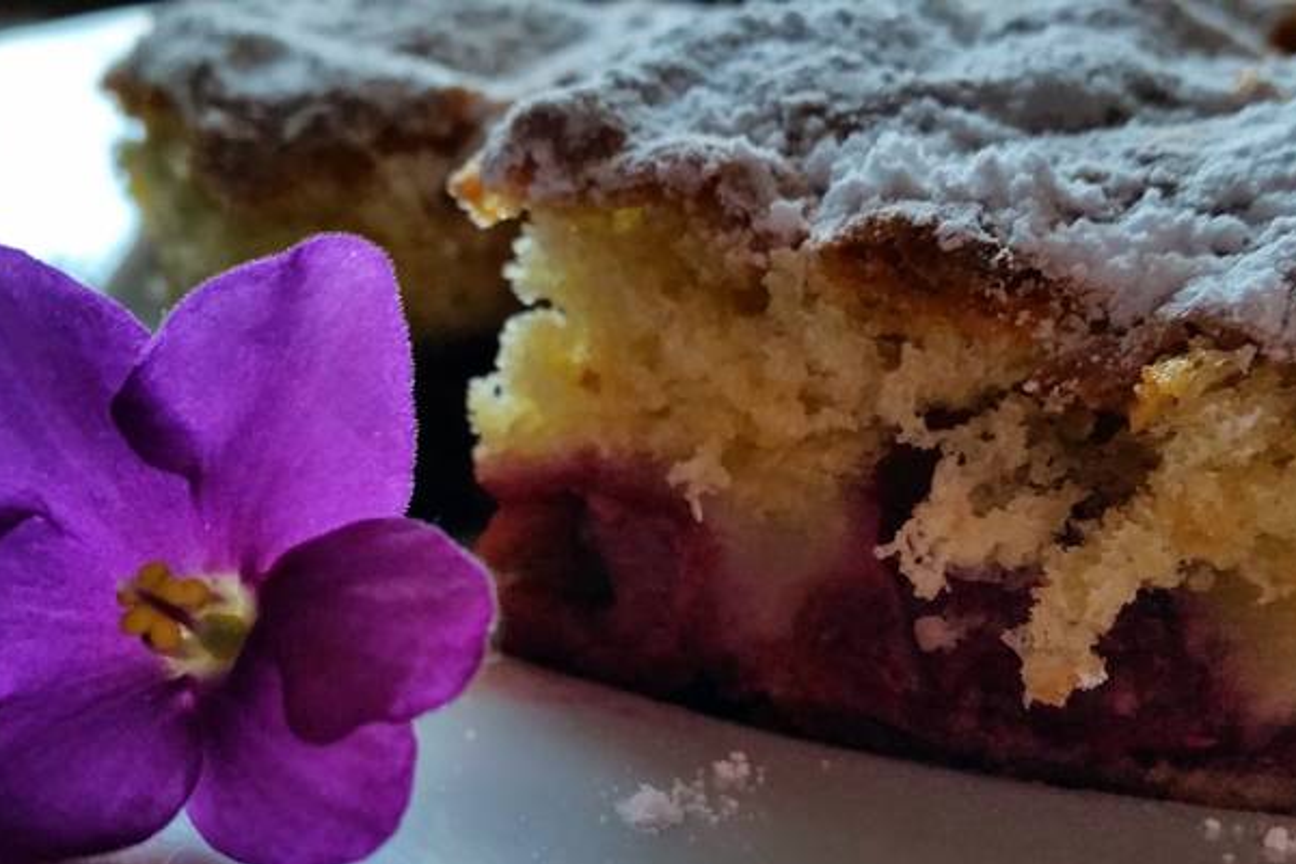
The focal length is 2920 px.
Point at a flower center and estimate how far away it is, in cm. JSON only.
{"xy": [189, 618], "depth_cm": 12.6}
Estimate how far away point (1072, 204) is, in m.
0.14
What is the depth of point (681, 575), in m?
0.15
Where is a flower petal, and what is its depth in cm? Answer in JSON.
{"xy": [281, 400], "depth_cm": 12.7}
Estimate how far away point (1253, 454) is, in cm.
13.5
